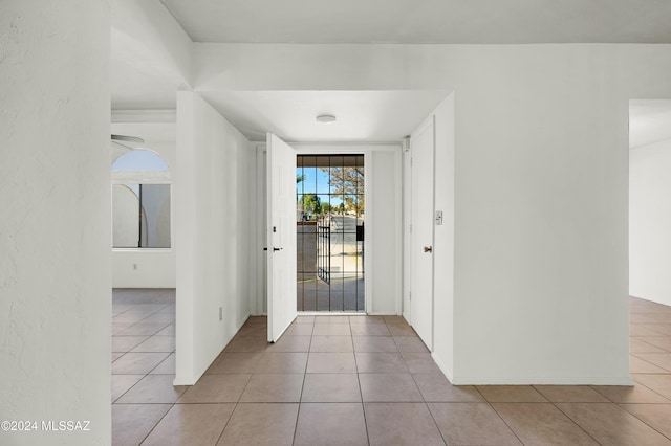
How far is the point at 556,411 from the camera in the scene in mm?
2062

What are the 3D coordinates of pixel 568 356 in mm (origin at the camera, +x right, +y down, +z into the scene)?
(1703, 976, 2391)

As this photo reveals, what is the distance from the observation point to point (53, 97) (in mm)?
1203

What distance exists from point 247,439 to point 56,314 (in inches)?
46.4

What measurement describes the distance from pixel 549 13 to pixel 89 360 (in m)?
3.09

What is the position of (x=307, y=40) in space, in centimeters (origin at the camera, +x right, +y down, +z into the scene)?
(-20, -131, 234)

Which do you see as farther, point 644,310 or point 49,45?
point 644,310

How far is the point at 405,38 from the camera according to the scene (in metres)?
2.31

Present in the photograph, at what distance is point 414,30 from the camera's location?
2.22 m

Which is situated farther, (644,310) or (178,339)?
(644,310)

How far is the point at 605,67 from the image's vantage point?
2.38 m

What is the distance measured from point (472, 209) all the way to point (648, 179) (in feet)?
13.5

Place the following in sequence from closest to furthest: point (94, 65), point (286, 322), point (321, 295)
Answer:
point (94, 65) → point (286, 322) → point (321, 295)

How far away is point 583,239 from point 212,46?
3.05m

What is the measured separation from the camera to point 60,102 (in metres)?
1.23

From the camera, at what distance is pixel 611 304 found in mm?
2385

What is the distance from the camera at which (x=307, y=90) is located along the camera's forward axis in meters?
2.41

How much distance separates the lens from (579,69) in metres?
2.38

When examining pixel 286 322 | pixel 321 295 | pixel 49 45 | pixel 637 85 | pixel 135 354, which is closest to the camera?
pixel 49 45

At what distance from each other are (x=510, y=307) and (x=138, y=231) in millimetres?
5882

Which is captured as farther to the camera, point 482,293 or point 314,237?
point 314,237

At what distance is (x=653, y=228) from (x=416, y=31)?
4.74 meters

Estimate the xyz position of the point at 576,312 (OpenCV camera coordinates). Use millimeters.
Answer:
(1755, 654, 2389)
